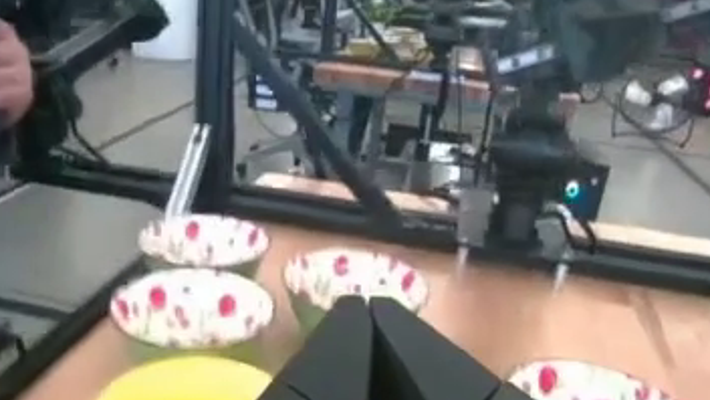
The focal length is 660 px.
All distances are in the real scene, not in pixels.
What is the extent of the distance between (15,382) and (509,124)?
0.535m

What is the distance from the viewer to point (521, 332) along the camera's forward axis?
0.649m

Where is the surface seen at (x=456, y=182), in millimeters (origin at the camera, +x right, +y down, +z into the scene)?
(120, -20, 799)

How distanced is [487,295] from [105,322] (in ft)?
1.308

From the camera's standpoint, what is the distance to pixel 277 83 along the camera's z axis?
0.834 metres

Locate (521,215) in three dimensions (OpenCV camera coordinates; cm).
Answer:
(18.7, 1.8, 76.1)

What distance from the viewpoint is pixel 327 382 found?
7.1cm

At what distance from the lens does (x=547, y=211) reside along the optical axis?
0.787m

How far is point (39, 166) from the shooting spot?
0.920 meters

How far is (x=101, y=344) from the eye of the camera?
546 mm

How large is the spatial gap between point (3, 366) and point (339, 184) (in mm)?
558

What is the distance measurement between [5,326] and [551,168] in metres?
0.542

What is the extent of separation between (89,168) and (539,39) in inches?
26.61

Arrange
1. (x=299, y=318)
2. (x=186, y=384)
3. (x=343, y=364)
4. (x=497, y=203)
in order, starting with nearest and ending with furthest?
(x=343, y=364)
(x=186, y=384)
(x=299, y=318)
(x=497, y=203)

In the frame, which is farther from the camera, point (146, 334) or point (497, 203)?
point (497, 203)

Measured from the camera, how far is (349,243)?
0.827 meters

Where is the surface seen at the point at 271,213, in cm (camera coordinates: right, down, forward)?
(-11.4, 1.8, 87.2)

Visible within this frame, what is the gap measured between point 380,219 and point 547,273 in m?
0.215

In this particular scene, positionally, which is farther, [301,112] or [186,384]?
[301,112]

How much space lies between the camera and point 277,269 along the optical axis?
0.724m

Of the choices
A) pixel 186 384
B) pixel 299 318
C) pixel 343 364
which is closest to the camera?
pixel 343 364

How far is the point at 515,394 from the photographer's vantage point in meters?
0.071

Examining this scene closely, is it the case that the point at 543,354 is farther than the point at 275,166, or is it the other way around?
the point at 275,166
